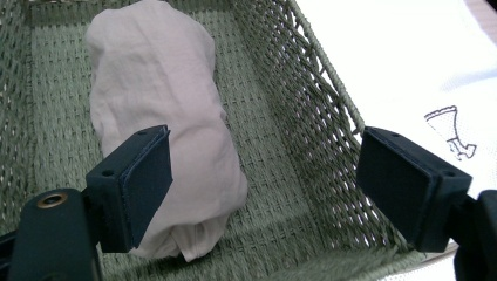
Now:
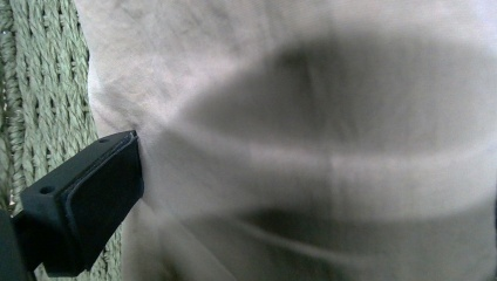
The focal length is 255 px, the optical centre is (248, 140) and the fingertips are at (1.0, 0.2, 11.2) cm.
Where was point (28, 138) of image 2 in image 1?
[38, 149]
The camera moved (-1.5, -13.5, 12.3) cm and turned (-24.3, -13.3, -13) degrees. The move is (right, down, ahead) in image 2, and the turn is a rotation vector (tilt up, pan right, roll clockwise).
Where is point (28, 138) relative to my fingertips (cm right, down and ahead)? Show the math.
In image 1: (38, 149)
Lens distortion: small
With the camera's turn undone = (38, 149) rotated by (24.3, 13.3, 13) degrees = (121, 2)
Parallax in y = 2 − 138 = -136 px
Pixels from centre = 2 − 140 = -138 px
Depth = (focal length × move down − pixels from centre × move ahead) ÷ parallax = (255 × (-13.5) − (-138) × 12.3) ÷ (-136) = (-3442.5 − (-1697.4)) ÷ (-136) = -1745.1 ÷ (-136) = 12.8 cm
Right of the camera ≈ -11.2 cm
Down from the camera ≈ -0.1 cm
Offset = (right, down, depth) − fingertips = (-11.2, -0.1, 12.8) − (1.0, 0.2, 11.2) = (-12.2, -0.3, 1.6) cm
Between the fingers? no
